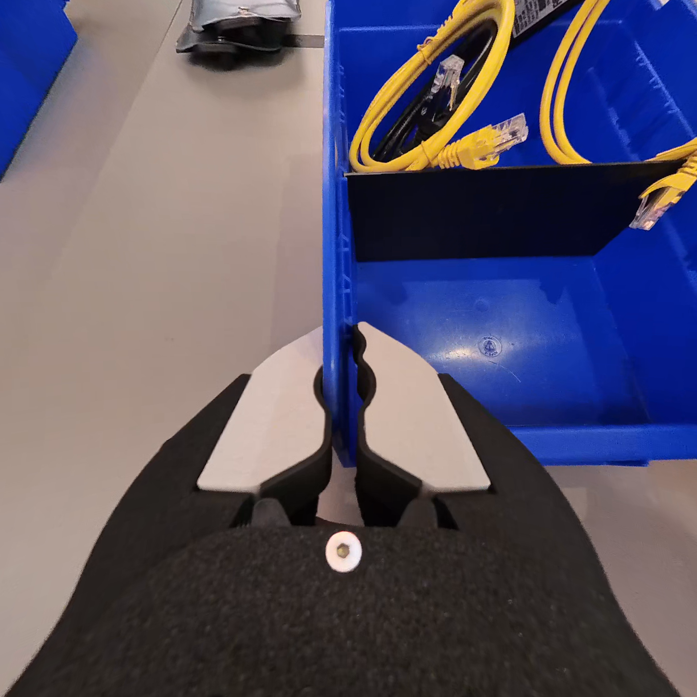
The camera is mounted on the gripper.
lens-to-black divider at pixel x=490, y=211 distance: 183 mm
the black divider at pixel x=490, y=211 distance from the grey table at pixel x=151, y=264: 252 mm
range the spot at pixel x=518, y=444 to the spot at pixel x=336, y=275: 85 mm
